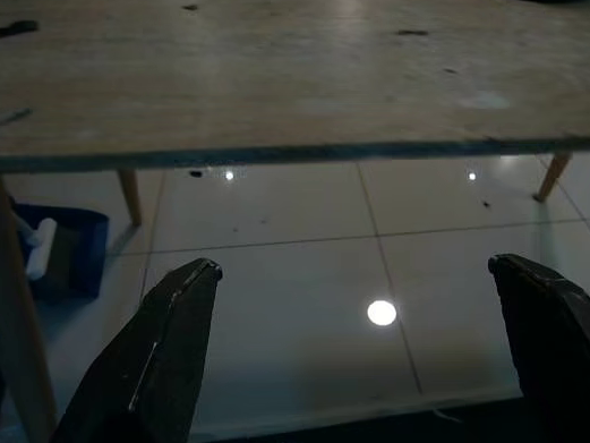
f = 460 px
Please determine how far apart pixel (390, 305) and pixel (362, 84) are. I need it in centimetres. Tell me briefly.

From pixel (390, 305) to pixel (362, 84) it is 78.9 cm.

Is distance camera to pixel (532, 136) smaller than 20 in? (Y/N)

Y

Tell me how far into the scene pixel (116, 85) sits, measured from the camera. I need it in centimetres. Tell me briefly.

From the viewpoint of this photo, pixel (116, 85) is 32.4 cm away.

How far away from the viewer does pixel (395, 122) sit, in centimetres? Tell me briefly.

The estimated depth of pixel (395, 122) from the camera is 27.7 cm.

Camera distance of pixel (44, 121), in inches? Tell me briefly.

From where the picture was taken, pixel (44, 121) is about 11.7 in away.

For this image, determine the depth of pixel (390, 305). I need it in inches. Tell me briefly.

Pixel (390, 305) lies at roughly 40.5 in from the camera.

